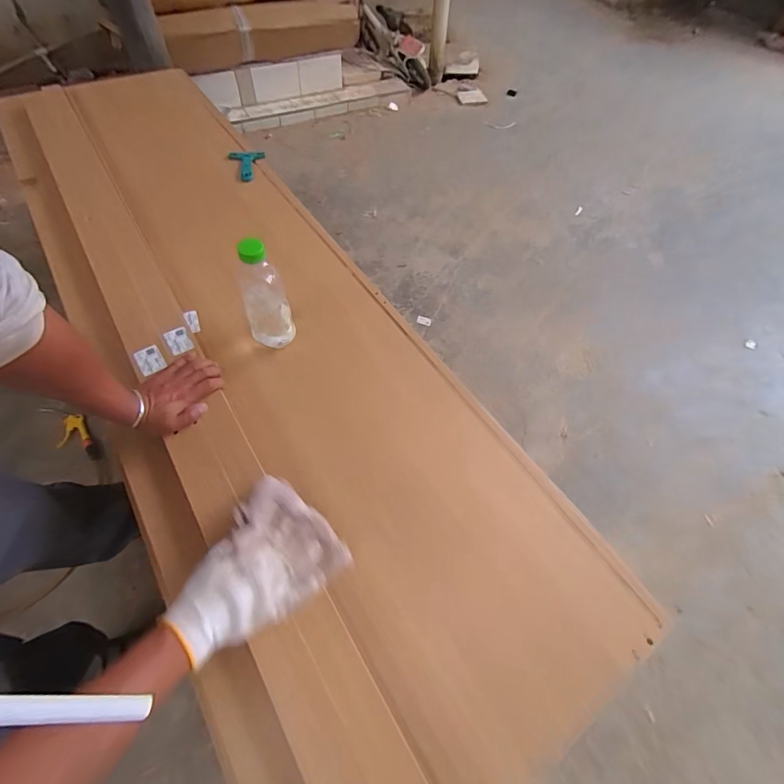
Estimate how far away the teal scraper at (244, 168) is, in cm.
104.5
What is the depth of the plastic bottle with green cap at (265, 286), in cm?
67.1
